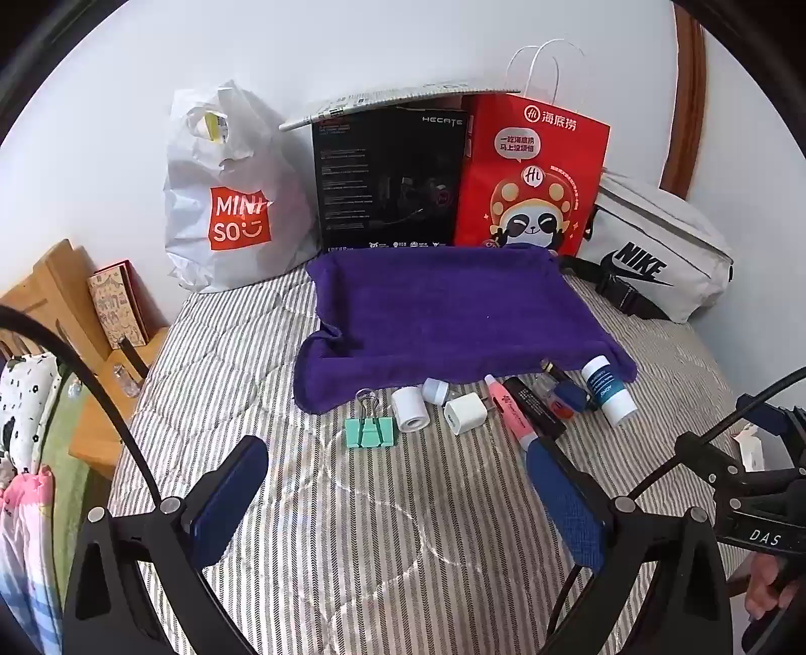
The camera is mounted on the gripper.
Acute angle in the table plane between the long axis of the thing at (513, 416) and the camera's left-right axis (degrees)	69°
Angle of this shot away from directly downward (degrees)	47°
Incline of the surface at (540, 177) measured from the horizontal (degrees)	80°
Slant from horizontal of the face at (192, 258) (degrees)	84°
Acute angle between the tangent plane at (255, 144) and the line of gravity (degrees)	19°
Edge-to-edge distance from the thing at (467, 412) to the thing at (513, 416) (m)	0.024 m
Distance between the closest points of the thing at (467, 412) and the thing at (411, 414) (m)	0.016 m
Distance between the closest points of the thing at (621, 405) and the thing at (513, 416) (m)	0.088 m
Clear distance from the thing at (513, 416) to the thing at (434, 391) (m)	0.046 m
